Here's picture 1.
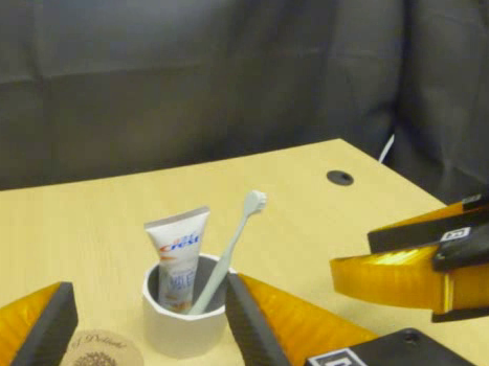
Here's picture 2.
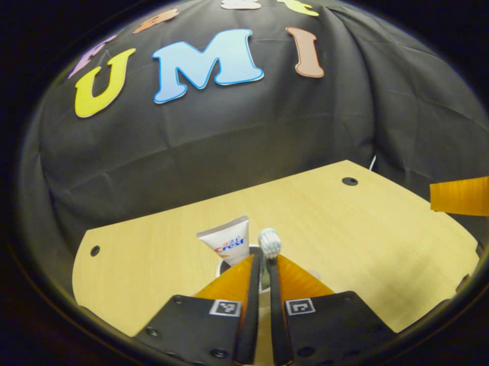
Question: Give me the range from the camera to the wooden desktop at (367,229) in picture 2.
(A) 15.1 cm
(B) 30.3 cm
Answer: B

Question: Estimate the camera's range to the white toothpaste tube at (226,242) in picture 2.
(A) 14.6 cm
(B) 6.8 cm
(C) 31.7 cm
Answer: A

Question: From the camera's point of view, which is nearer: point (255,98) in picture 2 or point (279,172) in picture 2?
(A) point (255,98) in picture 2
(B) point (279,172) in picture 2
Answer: A

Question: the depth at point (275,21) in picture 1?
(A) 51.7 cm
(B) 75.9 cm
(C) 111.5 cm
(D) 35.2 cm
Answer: B

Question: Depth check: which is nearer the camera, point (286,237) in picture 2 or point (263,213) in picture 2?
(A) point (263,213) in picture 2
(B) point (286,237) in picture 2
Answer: B

